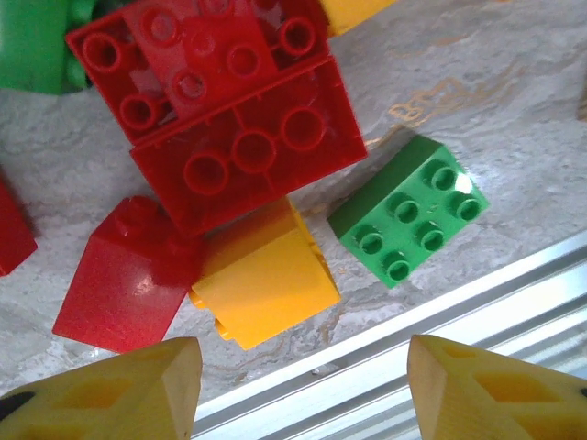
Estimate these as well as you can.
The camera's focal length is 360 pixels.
Q: Image question: is the orange-yellow brick seen at (267, 280) up or down from the big red brick seen at (249, 160)?
A) down
B) up
A: A
Q: Which way must the orange-yellow brick seen at (267, 280) move to reach the green six-stud brick seen at (408, 221), left or right?
A) left
B) right
A: B
Q: To increase the distance from the green six-stud brick seen at (408, 221), which vertical direction in the image should the gripper take?
A) up
B) down
A: B
Q: left or right: which way does the green six-stud brick seen at (408, 221) go to reach the big red brick seen at (249, 160)?
A) left
B) right
A: A
Q: In the direction the gripper is pointing, would moving 4 inches leave the fingertips short of the green six-stud brick seen at (408, 221)?
A) No
B) Yes
A: A
